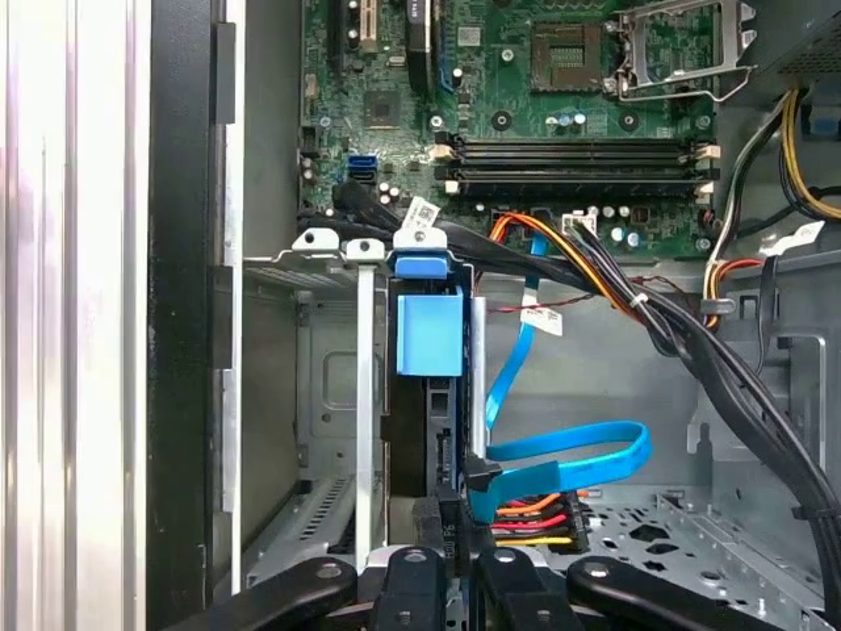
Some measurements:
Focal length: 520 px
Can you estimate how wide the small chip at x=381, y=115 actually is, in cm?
Around 2.1 centimeters.

